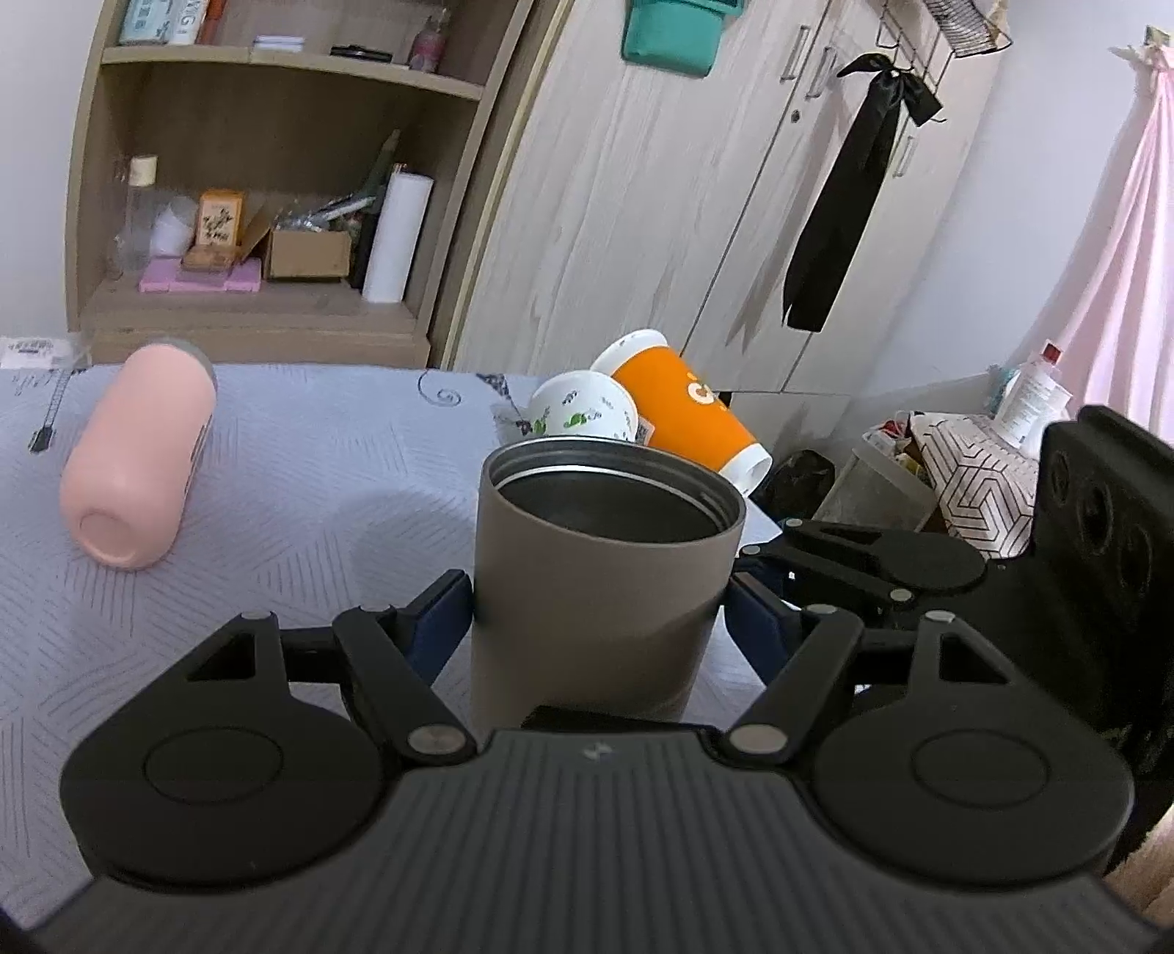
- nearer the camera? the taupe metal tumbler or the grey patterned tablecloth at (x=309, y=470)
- the taupe metal tumbler
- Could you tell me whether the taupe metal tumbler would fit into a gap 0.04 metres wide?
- no
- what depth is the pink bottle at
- about 0.16 metres
